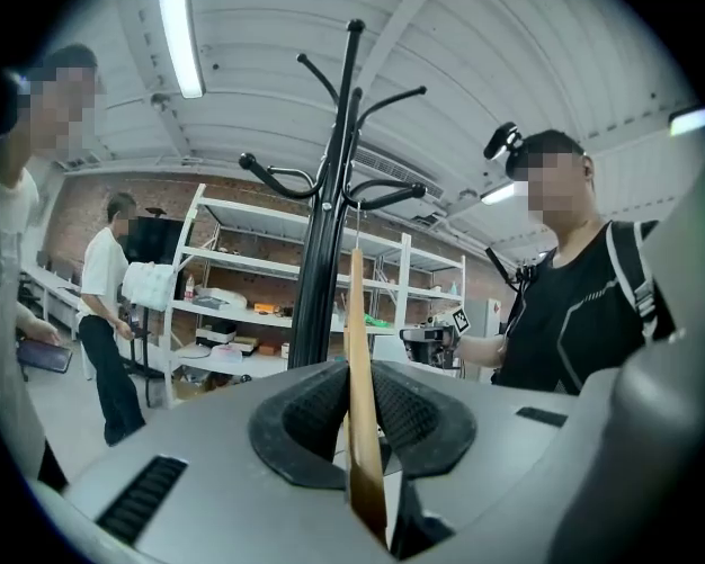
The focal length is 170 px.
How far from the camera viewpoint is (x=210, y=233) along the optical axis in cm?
155.4

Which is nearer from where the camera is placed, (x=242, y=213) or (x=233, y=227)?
(x=242, y=213)

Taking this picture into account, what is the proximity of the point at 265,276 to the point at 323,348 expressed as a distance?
5.961 feet

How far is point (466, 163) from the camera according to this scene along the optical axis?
148.0 centimetres

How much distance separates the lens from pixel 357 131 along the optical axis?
25.5cm

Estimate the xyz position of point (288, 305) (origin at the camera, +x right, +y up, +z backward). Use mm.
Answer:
(-713, -266, -1835)

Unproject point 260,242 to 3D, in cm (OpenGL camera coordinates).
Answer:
(-103.7, 44.5, -176.7)

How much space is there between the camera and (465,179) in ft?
5.266

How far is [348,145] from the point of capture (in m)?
0.240

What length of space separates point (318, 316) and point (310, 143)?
214.4 centimetres

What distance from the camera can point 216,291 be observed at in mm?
1246

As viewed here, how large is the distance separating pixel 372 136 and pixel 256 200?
1.505 metres

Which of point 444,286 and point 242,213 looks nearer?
point 242,213

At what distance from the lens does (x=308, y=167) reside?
1.950 meters

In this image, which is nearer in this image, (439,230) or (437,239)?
(439,230)

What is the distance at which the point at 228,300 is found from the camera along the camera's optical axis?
1.260m

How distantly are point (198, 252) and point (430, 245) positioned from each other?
2.971 meters
